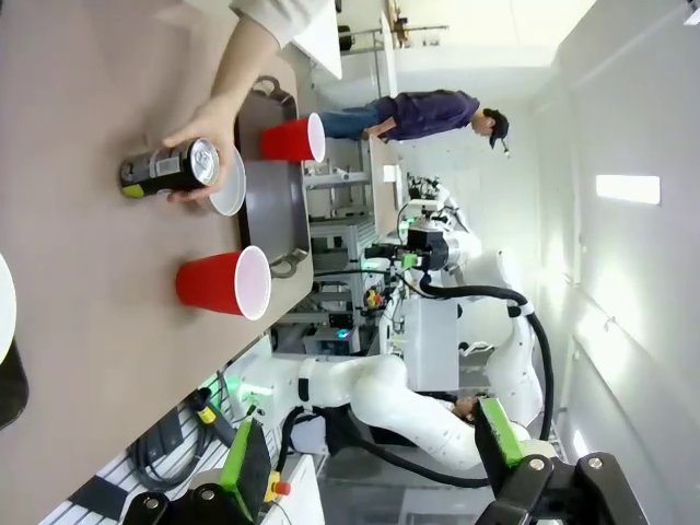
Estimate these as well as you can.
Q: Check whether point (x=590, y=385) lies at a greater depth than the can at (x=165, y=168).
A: yep
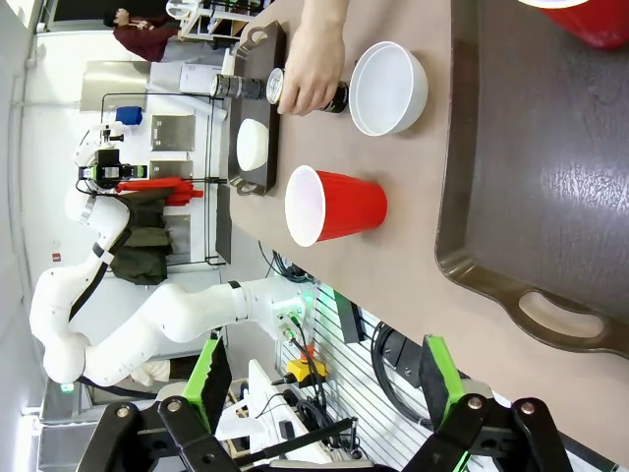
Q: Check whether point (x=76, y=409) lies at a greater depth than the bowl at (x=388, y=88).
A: yep
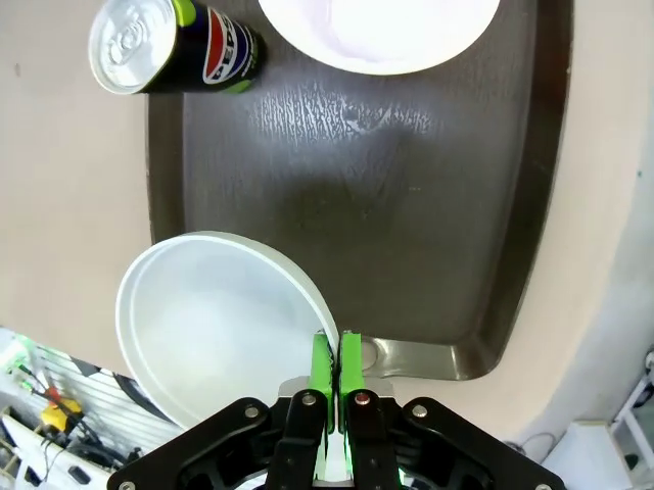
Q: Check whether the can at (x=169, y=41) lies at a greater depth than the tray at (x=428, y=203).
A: nope
